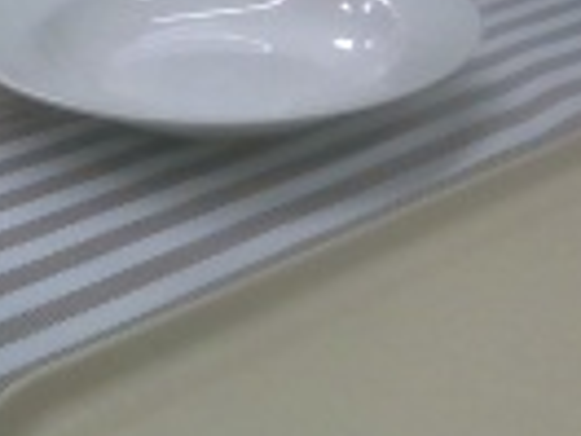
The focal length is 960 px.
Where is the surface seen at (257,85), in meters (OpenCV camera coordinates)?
(-0.014, -0.055, 0.408)

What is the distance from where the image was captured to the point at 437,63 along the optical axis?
366 mm

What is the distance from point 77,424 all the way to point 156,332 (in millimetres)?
33

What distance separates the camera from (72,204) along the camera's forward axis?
33.1 cm

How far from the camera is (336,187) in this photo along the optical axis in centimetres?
34.5

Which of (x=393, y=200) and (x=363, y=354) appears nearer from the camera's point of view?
(x=363, y=354)

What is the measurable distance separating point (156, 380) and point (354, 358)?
54mm

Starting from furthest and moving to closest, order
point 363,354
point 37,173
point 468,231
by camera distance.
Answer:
1. point 37,173
2. point 468,231
3. point 363,354

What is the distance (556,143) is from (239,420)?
0.657 ft

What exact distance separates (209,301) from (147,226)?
0.065 m

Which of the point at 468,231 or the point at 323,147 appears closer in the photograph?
the point at 468,231

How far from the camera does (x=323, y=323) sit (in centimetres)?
27.4

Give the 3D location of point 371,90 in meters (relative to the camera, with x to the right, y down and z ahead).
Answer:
(0.031, -0.049, 0.371)

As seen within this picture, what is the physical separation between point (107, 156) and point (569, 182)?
17.0cm

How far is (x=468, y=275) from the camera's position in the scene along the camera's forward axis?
29.5 centimetres

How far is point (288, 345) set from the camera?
10.42 inches

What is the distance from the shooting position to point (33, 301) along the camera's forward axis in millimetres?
284

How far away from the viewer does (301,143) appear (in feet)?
1.229

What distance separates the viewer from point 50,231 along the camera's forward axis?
316 millimetres

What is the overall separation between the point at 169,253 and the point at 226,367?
2.47 inches

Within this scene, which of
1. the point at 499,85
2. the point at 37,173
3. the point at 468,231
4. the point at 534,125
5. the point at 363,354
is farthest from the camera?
the point at 499,85

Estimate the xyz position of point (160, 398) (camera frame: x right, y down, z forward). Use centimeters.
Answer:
(-3.4, 4.7, 24.5)
